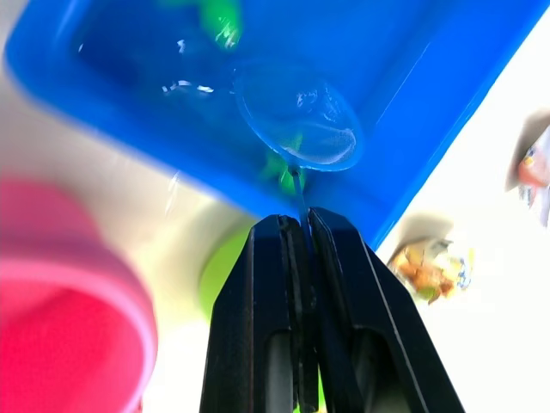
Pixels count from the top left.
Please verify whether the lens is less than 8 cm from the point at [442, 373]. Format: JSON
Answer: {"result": true}
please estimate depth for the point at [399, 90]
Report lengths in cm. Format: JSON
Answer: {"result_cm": 21.4}
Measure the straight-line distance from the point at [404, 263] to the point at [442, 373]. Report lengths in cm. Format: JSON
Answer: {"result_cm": 27.2}
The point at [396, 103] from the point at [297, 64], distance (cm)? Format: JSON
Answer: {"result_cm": 7.1}
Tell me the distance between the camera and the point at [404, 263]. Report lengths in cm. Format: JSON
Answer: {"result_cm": 31.1}
